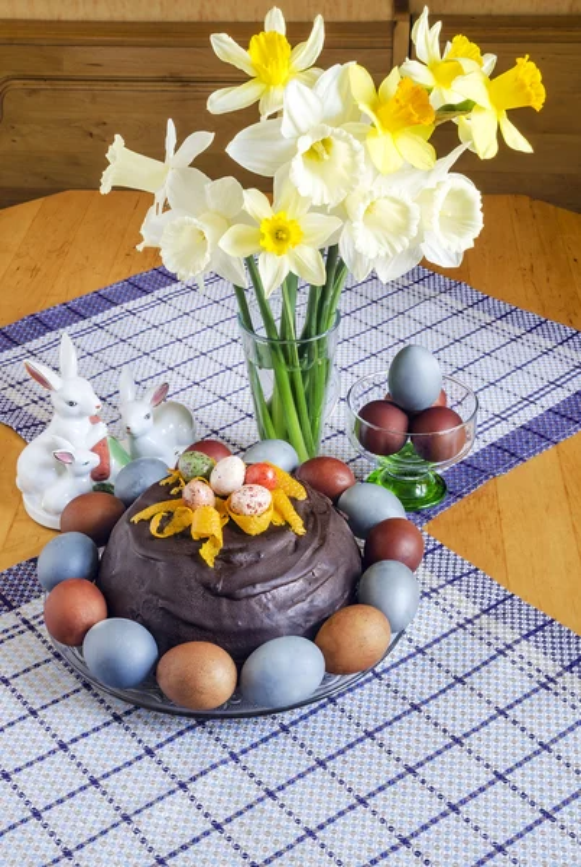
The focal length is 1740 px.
### Ignore everything else; how wide is the glass vase in centimeters? Leave out the unit.
7

### Ignore everything else; how wide is the blue egg at (282,672) in centimeters? Leave out the unit.
4

### Give an estimate of the overall length of the glass vase. [centimeters] Leave out the unit.
12

### Tell me: the glass vase or the glass plate, which is nearer the camera?
glass plate

